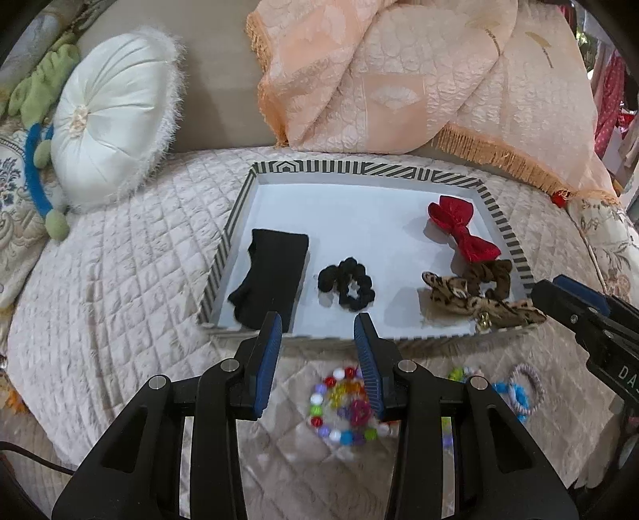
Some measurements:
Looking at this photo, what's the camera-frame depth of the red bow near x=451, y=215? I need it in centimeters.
It's 25.1 centimeters away.
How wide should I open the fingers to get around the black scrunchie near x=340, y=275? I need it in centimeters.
About 5.0 centimeters.
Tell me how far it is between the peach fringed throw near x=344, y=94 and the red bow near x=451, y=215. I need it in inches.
Somewhere around 10.1 inches.
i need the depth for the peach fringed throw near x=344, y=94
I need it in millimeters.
Looks like 331 millimeters.
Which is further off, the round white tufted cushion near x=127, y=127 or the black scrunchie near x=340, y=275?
The round white tufted cushion.
